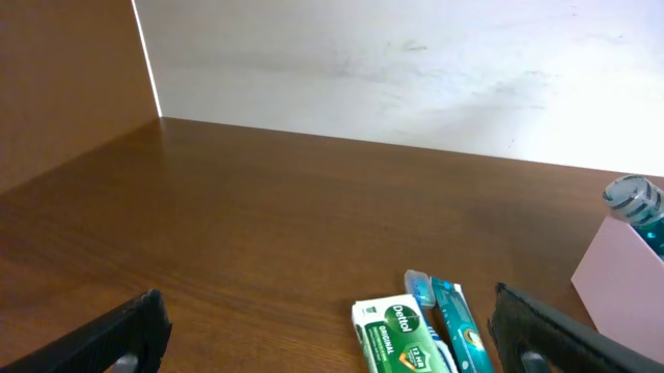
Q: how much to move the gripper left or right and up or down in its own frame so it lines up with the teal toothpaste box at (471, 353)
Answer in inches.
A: Right by 4.1 inches, down by 5.8 inches
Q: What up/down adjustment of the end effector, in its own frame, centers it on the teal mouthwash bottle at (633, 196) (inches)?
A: Down by 1.9 inches
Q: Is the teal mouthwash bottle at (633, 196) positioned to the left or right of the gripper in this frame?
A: Right
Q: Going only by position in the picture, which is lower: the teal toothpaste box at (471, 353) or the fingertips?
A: The teal toothpaste box at (471, 353)
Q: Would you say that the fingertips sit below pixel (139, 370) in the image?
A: No
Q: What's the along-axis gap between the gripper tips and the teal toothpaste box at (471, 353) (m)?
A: ~0.098 metres
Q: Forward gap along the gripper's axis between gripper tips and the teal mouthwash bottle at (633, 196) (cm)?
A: ~15.8 centimetres
